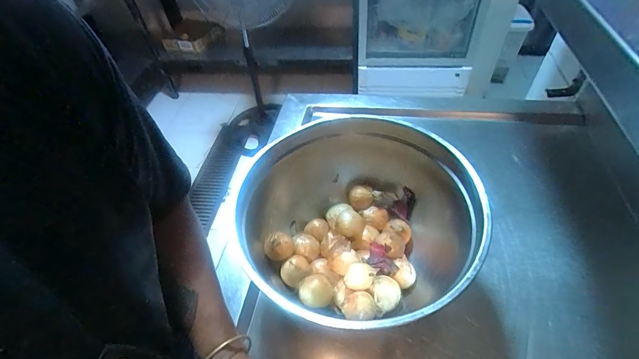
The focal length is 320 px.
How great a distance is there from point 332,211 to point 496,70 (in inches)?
94.92

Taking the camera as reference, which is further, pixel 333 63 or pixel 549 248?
pixel 333 63

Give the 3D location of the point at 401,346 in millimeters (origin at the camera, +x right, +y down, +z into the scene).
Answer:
(110, 226, 435)

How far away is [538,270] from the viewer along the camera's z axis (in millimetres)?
488

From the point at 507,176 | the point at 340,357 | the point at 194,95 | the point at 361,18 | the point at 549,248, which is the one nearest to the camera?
the point at 340,357

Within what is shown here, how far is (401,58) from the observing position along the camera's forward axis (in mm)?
1703

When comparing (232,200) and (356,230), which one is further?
(232,200)

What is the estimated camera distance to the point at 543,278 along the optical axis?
1.574ft

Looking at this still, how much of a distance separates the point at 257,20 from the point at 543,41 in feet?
6.865

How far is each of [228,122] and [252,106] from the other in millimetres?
181

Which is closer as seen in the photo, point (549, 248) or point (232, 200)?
point (549, 248)

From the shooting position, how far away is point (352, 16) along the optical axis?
1.662 meters

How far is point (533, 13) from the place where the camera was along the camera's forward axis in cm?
193.7

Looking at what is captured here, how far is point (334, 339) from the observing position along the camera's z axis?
455 mm

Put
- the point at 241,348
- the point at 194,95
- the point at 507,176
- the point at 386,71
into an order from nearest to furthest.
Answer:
the point at 241,348 → the point at 507,176 → the point at 386,71 → the point at 194,95

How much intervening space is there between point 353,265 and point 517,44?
98.41 inches

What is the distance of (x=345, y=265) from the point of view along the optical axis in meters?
0.441

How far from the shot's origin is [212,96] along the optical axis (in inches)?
81.30

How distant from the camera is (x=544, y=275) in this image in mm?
482

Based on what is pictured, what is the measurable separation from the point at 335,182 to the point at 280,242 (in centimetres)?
17.0

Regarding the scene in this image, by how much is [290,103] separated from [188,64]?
1610 millimetres

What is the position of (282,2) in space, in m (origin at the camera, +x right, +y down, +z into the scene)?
(-0.196, -0.938, 1.699)

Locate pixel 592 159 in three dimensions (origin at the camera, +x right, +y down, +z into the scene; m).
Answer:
(0.498, -0.036, 0.586)
